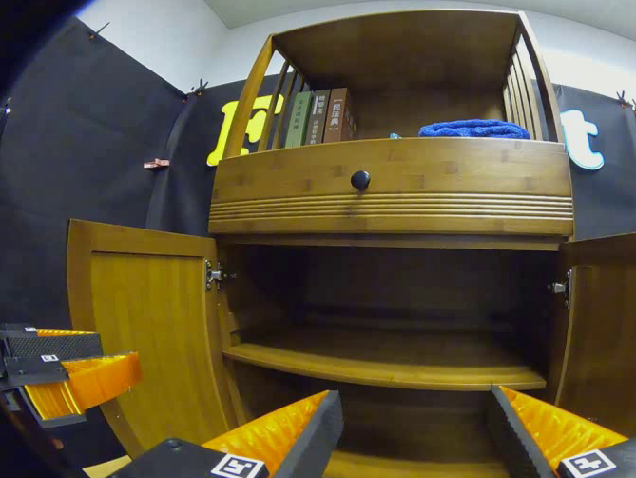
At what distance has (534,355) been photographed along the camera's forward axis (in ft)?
1.157

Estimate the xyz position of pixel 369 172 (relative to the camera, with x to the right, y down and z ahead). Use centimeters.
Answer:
(6.4, -9.9, 39.0)

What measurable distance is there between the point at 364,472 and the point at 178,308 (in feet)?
1.585

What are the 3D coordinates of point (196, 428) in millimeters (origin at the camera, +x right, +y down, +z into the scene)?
(-225, 320, 373)

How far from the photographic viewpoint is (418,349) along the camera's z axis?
1.620 feet

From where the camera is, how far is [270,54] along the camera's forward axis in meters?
0.555

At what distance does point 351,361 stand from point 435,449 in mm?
345

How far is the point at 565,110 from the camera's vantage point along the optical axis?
758mm

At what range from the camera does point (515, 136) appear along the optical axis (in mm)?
372

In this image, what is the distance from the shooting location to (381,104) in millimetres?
783

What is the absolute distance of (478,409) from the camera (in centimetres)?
60.1

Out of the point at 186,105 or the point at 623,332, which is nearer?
the point at 623,332

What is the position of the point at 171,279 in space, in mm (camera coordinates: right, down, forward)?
(-211, 58, 393)

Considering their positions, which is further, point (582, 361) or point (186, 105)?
point (186, 105)

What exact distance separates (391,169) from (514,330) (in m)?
0.493

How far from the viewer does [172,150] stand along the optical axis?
3.285 feet

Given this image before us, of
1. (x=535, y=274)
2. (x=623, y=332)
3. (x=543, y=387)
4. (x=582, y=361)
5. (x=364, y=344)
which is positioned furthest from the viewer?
(x=364, y=344)

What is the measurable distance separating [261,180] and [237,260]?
174 mm

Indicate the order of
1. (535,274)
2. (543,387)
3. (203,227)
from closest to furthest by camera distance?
1. (543,387)
2. (535,274)
3. (203,227)

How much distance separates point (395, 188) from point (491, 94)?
0.627 metres

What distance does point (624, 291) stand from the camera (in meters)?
0.155

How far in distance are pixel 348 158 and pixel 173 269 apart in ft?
0.976

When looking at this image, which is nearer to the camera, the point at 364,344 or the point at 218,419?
the point at 218,419
